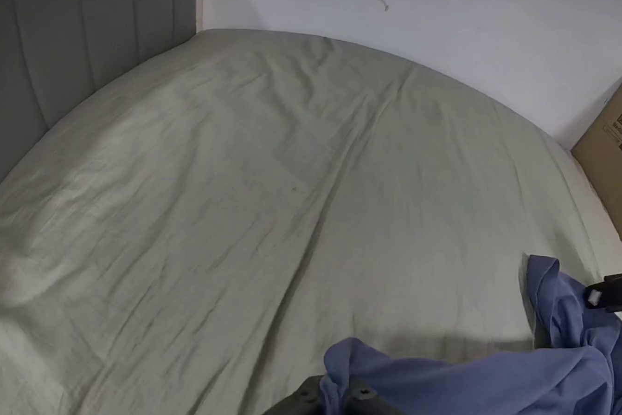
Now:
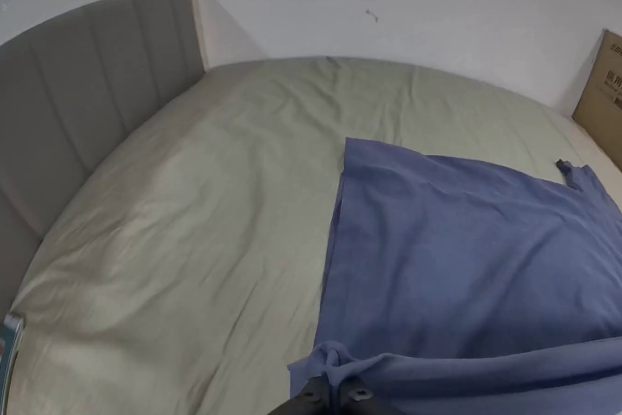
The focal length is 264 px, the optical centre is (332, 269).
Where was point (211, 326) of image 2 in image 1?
[101, 324]
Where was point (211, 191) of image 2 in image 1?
[142, 166]
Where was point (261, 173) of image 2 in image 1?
[198, 152]
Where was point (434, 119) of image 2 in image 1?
[417, 121]
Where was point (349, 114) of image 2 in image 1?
[320, 100]
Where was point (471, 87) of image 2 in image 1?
[470, 97]
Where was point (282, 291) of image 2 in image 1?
[175, 298]
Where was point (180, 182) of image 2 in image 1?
[118, 152]
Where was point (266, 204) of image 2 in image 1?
[190, 189]
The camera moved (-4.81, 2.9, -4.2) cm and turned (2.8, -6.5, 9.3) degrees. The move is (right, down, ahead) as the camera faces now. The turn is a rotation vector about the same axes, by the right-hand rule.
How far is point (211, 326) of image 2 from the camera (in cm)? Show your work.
Match in image 1: (101, 324)
Lens distortion: too large to triangulate
Estimated depth: about 20.8 cm
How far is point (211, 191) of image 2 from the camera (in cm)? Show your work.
Match in image 1: (142, 166)
Lens distortion: too large to triangulate
Estimated depth: about 30.3 cm
